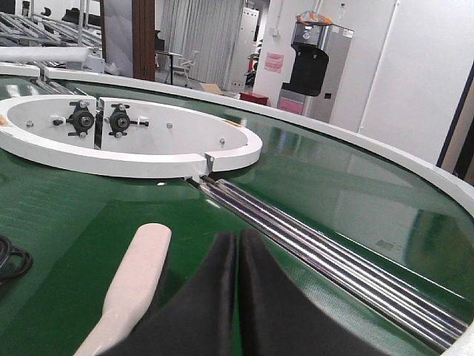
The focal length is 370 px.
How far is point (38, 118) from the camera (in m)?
0.93
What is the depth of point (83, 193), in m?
0.57
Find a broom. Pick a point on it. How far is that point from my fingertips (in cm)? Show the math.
Where the fingertips would meet: pixel (236, 258), depth ~ 12.0 cm
Broom: pixel (137, 278), depth ~ 31.3 cm
Ahead = object depth - fingertip depth = 31.3 - 12.0 = 19.3 cm
Right of the fingertips ~ -8.4 cm
Down from the fingertips ~ 6.5 cm
Total distance = sqrt(ahead**2 + right**2 + down**2) = sqrt(19.3**2 + (-8.4)**2 + 6.5**2) = 22.0 cm
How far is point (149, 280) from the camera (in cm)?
31.4
